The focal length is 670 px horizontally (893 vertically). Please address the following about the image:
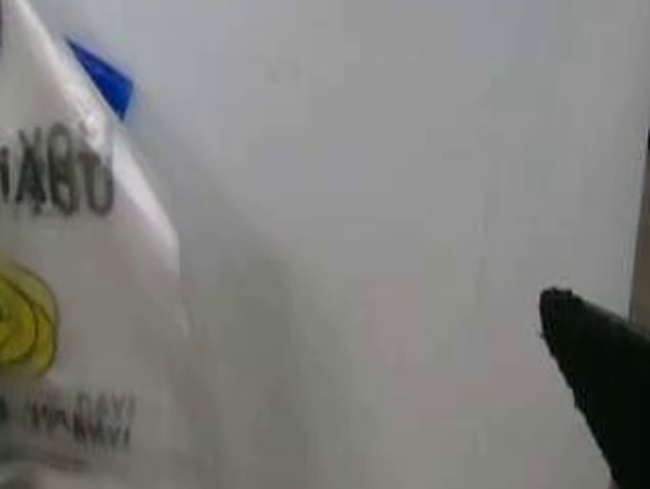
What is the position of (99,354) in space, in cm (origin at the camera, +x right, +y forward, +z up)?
(-16.0, 45.0, -5.9)

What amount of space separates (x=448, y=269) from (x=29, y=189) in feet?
1.066

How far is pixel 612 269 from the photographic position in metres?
0.578

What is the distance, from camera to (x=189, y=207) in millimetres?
504

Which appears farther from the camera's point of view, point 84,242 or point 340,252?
point 340,252

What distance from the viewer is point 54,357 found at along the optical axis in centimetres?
46.1

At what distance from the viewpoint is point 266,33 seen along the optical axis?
49.2 cm

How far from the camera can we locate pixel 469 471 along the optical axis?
594 millimetres

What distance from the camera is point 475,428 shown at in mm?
586

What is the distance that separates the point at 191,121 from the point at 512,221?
0.839 feet

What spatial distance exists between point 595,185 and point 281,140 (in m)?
0.244

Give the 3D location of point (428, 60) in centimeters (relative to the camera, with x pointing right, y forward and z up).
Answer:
(7.2, 51.7, 10.0)

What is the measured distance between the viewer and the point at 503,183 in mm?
547

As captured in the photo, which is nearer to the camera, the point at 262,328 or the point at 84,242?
the point at 84,242

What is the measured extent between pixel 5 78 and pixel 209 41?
14.7 cm

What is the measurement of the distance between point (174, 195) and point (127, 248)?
0.266 feet

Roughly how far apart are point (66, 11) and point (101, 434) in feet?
0.765

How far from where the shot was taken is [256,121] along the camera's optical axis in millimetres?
502

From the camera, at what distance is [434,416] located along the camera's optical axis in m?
0.577

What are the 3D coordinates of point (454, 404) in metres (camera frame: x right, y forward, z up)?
(0.104, 0.578, -0.100)
